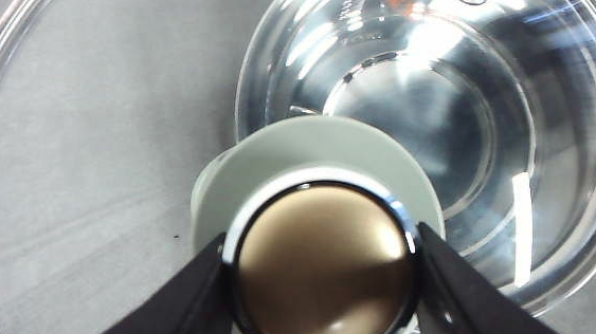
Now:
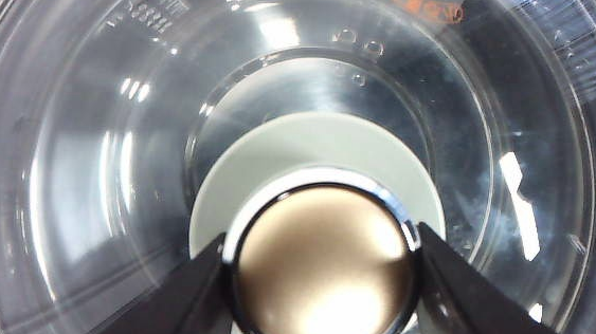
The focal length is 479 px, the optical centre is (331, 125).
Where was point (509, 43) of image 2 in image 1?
[566, 56]
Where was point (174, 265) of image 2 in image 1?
hidden
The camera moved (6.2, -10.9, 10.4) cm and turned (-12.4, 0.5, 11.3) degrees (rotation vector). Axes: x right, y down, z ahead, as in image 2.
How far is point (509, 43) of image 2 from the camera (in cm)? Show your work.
In image 1: (566, 56)
Lens distortion: small
With the camera's turn undone = (566, 56) rotated by (12.4, -0.5, -11.3) degrees = (547, -102)
Parallax in y = -102 - 43 = -145 px
Pixels from centre = -102 - 125 = -227 px
Depth = (focal length * move down - pixels from centre * move ahead) / parallax = (479 * (-10.9) - (-227) * 10.4) / (-145) = (-5221.1 - (-2360.8)) / (-145) = -2860.3 / (-145) = 19.7 cm
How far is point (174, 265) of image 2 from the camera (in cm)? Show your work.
In image 1: hidden, so can't triangulate
Depth by eye: about 23.4 cm
